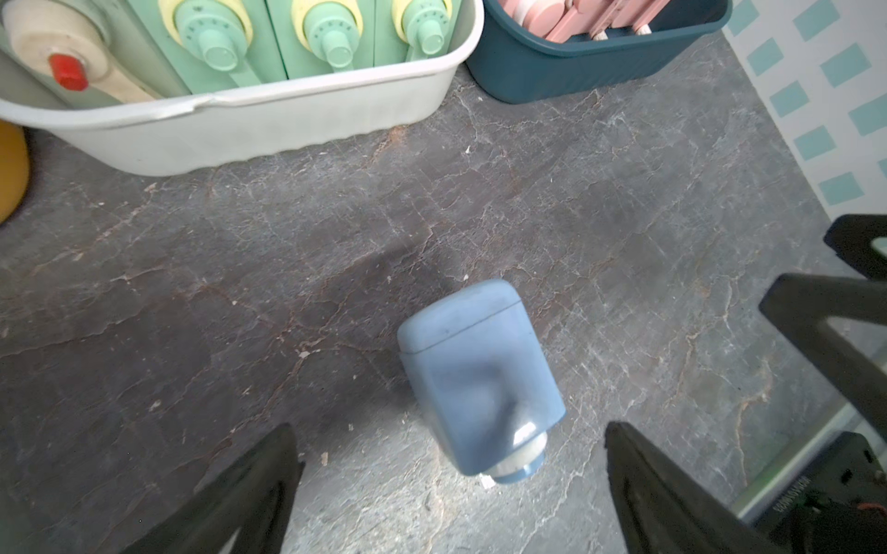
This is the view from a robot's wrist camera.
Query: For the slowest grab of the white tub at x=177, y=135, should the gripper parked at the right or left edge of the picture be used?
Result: Right.
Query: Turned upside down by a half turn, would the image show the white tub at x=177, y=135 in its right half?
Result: Yes.
